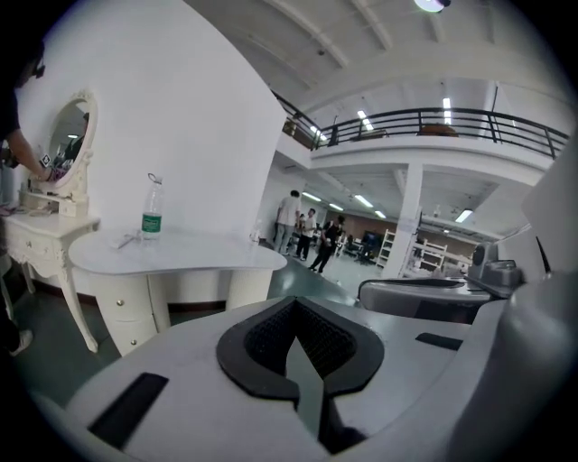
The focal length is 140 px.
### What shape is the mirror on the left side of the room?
Oval

### For this image, is the camera closer to the table near (181, 254) or not, when compared with point (326, 285)? Write 1 for yes and 0 for no.
1

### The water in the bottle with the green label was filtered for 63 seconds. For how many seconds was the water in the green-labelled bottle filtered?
It was filtered for 63 seconds.

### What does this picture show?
A wide-angle view from a robot's gripper of a large white indoor space with a desk, a mirrored dressing table, several people in the background and a railed upper level.

### nearer the camera? point (167, 218) or point (167, 271)
point (167, 271)

